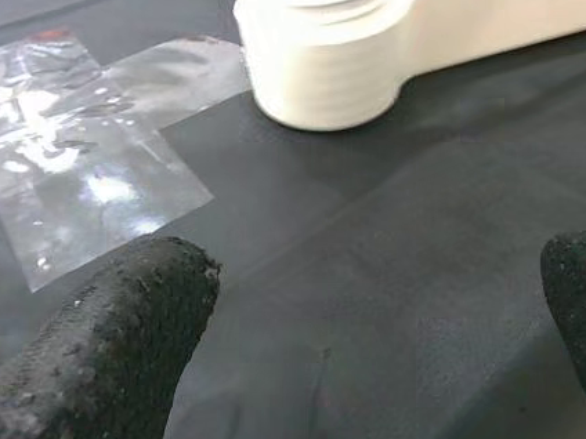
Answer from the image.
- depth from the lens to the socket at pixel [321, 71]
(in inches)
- 7.4 inches
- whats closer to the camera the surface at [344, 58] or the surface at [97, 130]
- The surface at [344, 58]
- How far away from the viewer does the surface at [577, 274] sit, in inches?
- 3.5 inches
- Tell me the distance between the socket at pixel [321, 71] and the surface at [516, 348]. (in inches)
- 4.2 inches
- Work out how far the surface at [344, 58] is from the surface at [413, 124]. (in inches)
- 1.8 inches
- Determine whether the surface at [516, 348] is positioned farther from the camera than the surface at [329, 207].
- No
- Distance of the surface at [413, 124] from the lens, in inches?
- 8.3 inches
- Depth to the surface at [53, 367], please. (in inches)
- 2.5 inches
